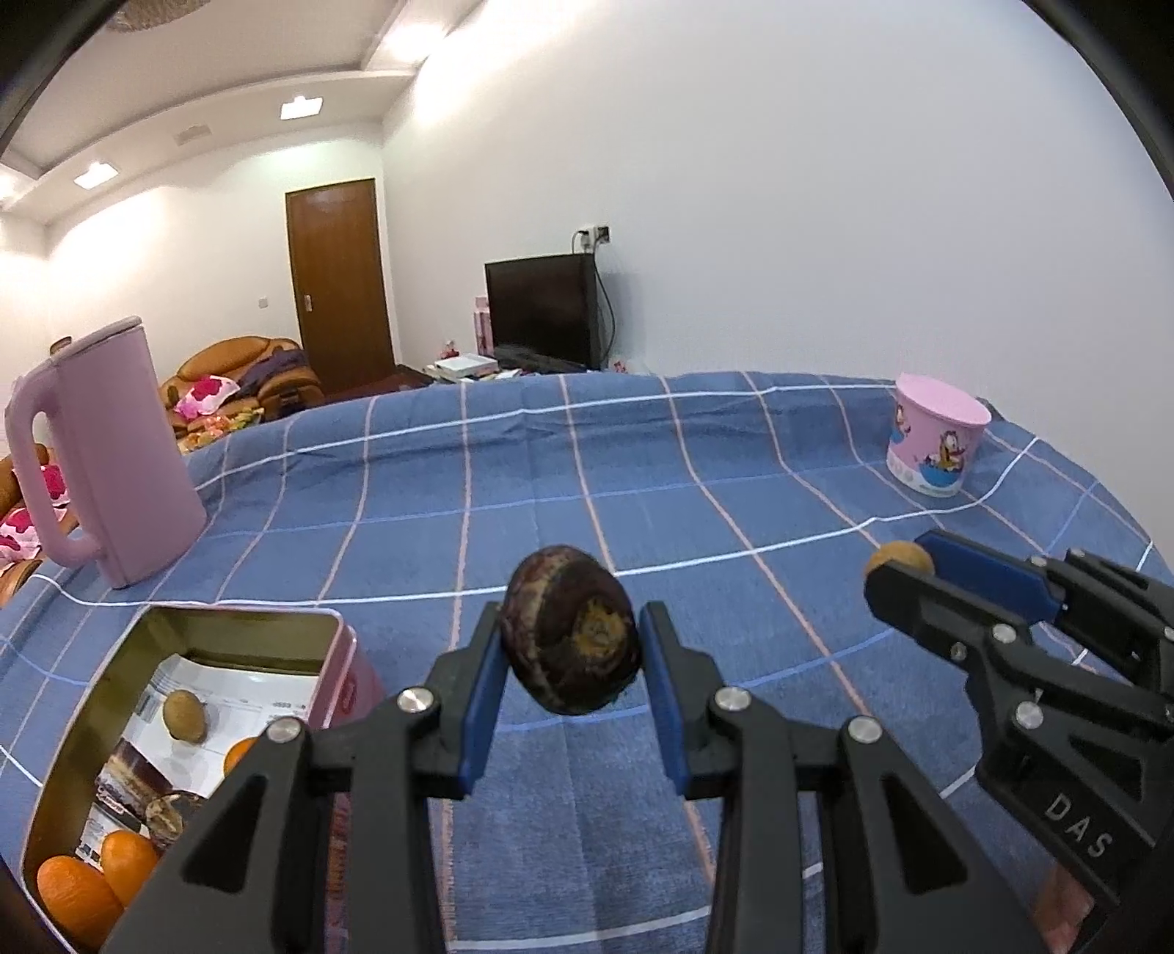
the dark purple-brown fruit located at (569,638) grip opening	3.4 centimeters
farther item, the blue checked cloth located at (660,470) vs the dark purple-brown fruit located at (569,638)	the blue checked cloth
